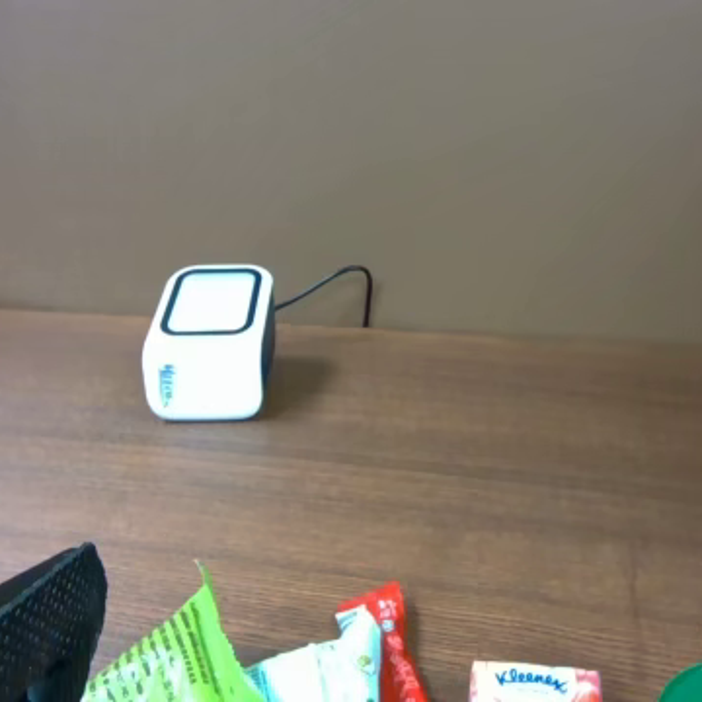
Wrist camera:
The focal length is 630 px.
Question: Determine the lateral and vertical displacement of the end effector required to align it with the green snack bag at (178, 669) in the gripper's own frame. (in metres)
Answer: Left: 0.092 m, then down: 0.148 m.

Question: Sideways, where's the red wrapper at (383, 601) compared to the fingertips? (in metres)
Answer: Left: 0.014 m.

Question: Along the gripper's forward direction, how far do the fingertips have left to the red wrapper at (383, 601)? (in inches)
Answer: About 6.3 in.

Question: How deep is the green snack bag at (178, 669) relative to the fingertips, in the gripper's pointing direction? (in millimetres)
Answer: About 101 mm.

